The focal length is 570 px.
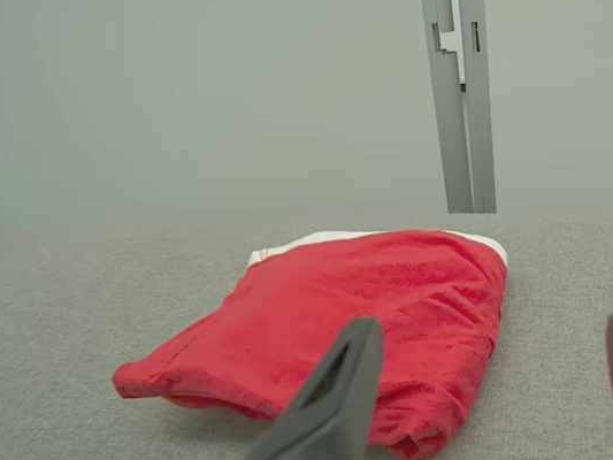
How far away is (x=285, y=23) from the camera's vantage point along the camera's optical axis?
0.84 metres

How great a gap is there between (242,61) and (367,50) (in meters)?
0.19

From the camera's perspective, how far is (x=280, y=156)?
0.94m

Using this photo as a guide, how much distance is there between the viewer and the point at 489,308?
29.5cm

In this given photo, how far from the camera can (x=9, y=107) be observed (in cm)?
112.1

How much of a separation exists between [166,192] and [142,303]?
0.63 metres

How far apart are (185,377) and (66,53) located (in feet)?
2.85

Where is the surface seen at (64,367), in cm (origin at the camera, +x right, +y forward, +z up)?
(-14.3, 39.1, -8.5)

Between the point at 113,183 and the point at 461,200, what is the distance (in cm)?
60.5

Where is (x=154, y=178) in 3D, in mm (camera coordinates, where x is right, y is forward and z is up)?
(-239, 1057, 81)

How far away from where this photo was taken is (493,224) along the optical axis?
0.46 m

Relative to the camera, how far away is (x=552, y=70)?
0.69 metres

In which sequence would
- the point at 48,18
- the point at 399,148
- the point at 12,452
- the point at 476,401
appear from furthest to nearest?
the point at 48,18 > the point at 399,148 > the point at 12,452 > the point at 476,401

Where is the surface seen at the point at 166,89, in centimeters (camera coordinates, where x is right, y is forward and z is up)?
(-20.0, 97.0, 21.0)

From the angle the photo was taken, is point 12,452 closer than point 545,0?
Yes

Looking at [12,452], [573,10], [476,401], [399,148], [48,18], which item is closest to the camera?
[476,401]

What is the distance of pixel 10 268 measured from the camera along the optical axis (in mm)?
587

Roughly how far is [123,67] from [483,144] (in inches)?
22.08

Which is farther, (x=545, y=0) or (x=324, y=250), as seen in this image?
(x=545, y=0)

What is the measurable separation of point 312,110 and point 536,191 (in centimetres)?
34.6

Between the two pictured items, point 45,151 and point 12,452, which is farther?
point 45,151

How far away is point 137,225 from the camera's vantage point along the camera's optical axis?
625 mm

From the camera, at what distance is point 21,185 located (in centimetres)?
119.3
